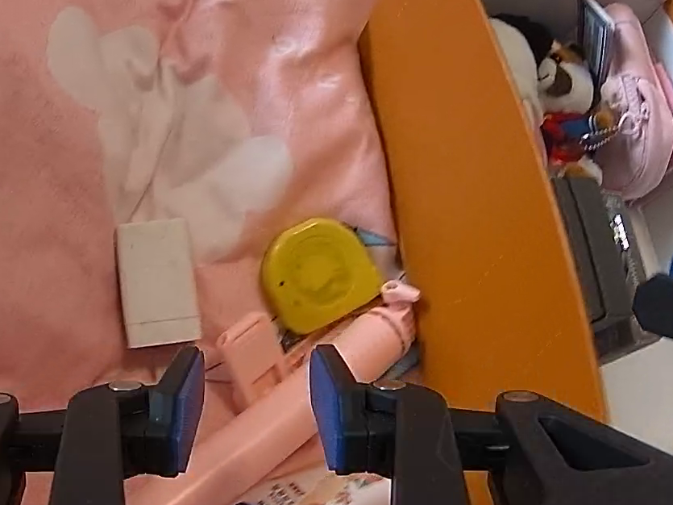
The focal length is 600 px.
Query: Measured side to side, is the white block larger than 6 cm?
Result: no
Query: What would a ruler say the white block is, lengthwise (centimeters)?
Result: 5.4
Query: The pink stick and the yellow tape measure: which one is nearer to the camera?
Result: pink stick
Query: How far would I have to move to get from the orange box at (486,195) to the yellow tape measure at (318,274) in a straight line (centimeters)?
Result: 9.1
